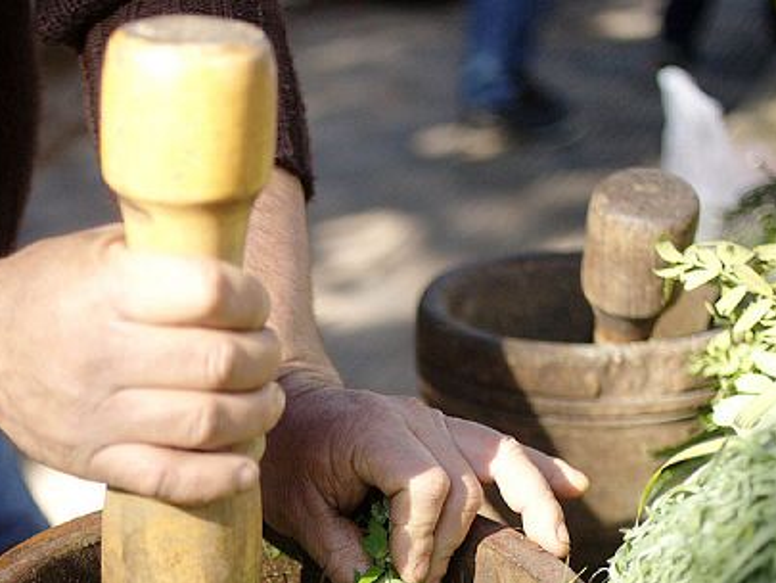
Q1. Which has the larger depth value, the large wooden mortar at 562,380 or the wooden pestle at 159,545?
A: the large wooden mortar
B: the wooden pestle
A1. A

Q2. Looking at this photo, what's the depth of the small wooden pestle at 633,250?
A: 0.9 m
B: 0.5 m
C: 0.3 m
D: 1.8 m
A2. D

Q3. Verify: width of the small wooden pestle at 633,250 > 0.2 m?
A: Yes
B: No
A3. B

